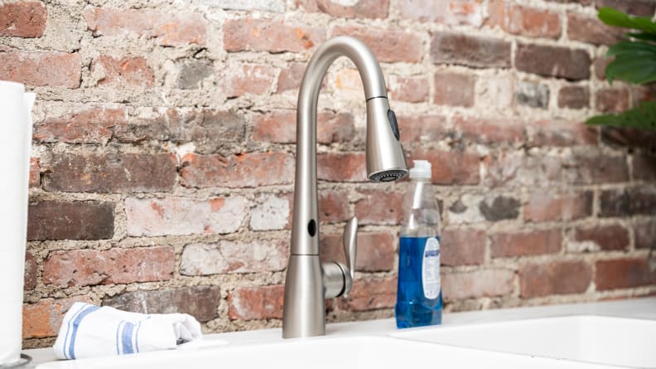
What's the straight distance from the red brick at pixel (111, 173) over to the faucet at pixel (305, 212)? -> ~0.28 m.
For this image, determine the depth of the white towel at pixel (120, 332). -> ~1.43 m.
Distance, the spot at pixel (590, 254) to the spot at pixel (77, 212)? -> ~0.92 m.
How far off is the faucet handle lever from whoever took this picture? -> ~1.58 m.
